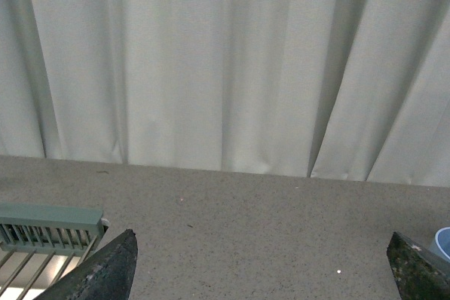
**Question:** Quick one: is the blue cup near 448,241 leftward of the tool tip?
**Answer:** No

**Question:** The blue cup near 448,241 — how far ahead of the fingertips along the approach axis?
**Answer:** 0.222 m

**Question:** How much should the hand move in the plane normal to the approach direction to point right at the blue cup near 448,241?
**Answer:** Right: 0.272 m, then down: 0.188 m

